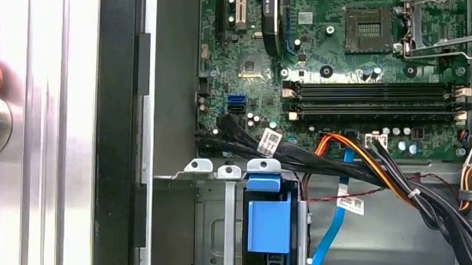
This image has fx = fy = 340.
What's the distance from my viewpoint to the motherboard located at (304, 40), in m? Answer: The depth is 0.315 m.
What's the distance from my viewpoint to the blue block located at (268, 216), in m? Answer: The depth is 0.173 m.
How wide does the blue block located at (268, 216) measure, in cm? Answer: I'd say 2.1 cm.
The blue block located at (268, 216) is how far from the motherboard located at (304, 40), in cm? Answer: approx 20.6 cm
